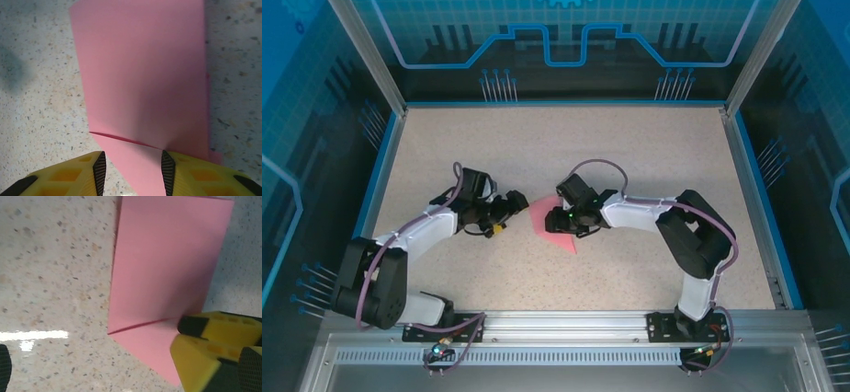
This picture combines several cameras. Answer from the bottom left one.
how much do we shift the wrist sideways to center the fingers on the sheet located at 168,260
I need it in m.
right: 0.033
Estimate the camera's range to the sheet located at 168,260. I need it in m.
0.185
